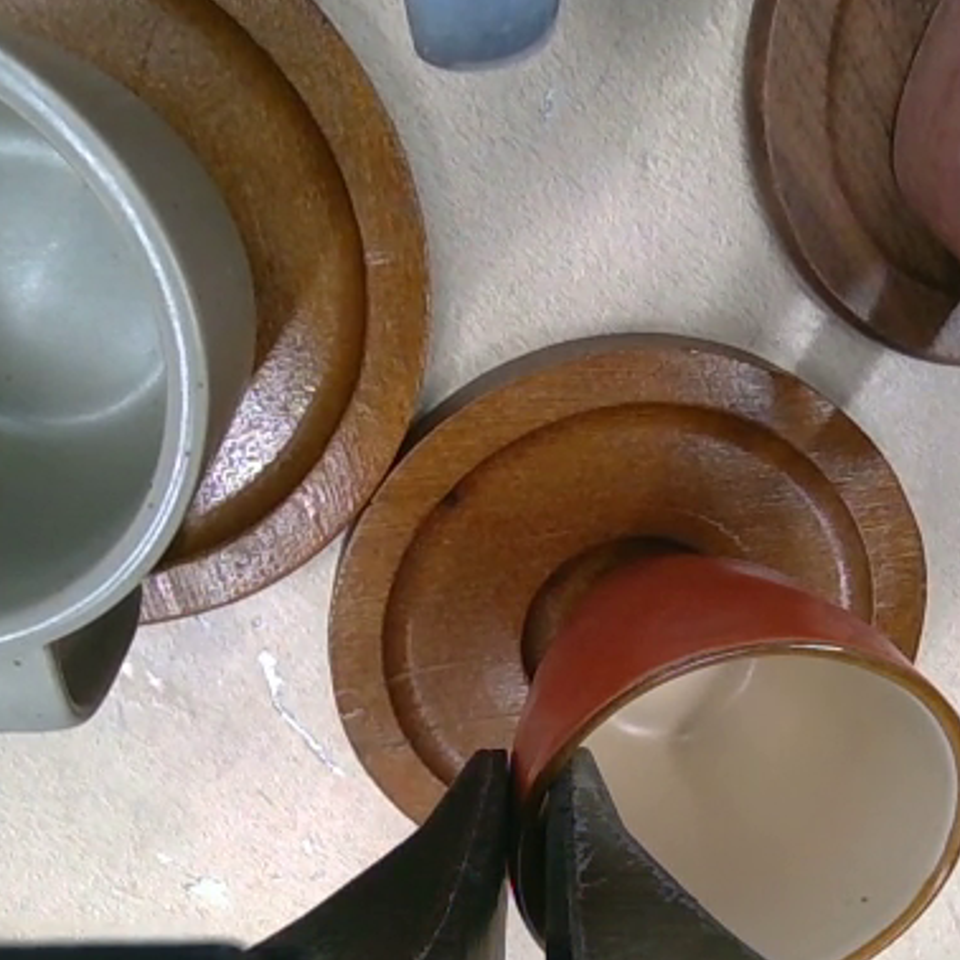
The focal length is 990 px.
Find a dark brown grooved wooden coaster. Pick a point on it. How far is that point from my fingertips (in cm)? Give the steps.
Where the fingertips would meet: at (534, 769), depth ≈ 14.8 cm
Dark brown grooved wooden coaster: at (590, 455), depth ≈ 16.4 cm
Forward = object depth - fingertip depth = 16.4 - 14.8 = 1.6 cm
Right of the fingertips ≈ 0.8 cm
Down from the fingertips ≈ -4.9 cm
Straight-line distance = √(forward² + right² + down²) = √(1.6² + 0.8² + (-4.9)²) = 5.2 cm
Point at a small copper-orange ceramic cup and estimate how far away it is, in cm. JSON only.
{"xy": [783, 760], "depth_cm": 16.5}
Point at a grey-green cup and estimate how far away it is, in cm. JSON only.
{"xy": [8, 295], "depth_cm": 14.0}
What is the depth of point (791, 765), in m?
0.163
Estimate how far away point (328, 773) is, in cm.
19.4
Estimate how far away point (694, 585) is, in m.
0.142
